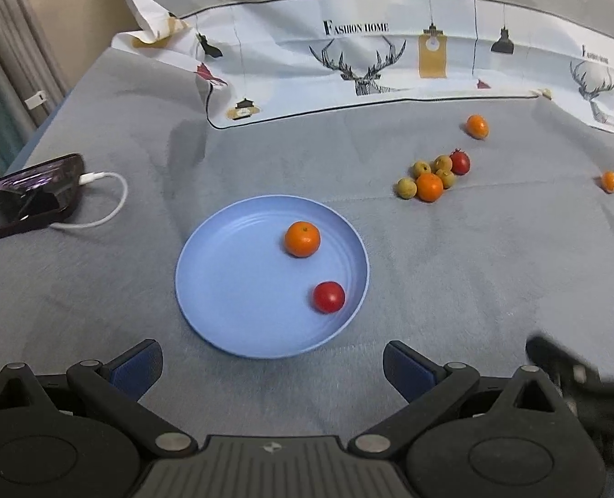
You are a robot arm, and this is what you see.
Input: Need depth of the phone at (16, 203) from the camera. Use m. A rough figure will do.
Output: It's roughly 0.21 m from the lens.
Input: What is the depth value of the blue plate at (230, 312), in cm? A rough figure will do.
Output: Around 32 cm.
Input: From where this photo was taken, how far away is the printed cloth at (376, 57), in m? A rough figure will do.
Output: The camera is 0.57 m from the printed cloth at (376, 57).
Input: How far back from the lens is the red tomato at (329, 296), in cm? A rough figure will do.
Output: 32 cm or so.
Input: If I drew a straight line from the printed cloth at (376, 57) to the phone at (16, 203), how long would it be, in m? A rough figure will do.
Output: The distance is about 0.62 m.
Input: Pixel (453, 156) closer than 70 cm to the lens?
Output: yes
